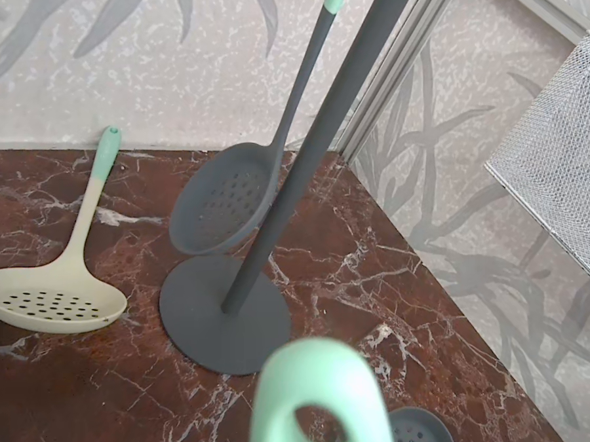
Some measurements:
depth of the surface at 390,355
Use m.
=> 0.528 metres
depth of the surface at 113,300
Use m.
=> 0.397 metres
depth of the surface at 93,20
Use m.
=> 0.493 metres
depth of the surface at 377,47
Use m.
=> 0.290 metres
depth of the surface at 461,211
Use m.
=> 0.709 metres
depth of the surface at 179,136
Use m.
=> 0.645 metres
